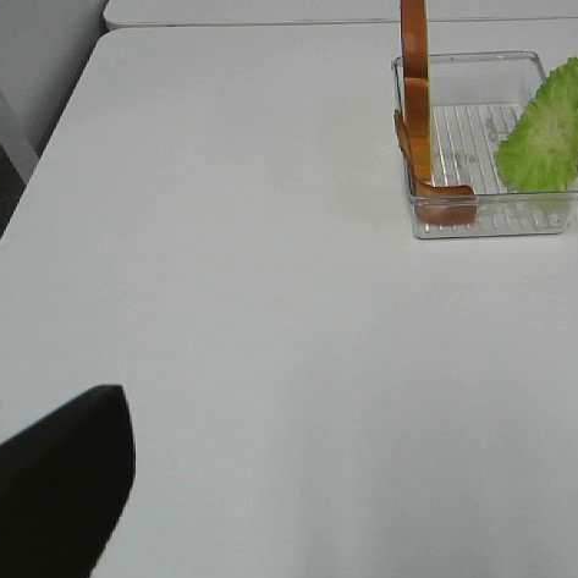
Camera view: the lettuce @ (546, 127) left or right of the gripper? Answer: I'd say right.
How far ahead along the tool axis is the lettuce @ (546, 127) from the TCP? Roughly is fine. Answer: Looks like 42 cm.
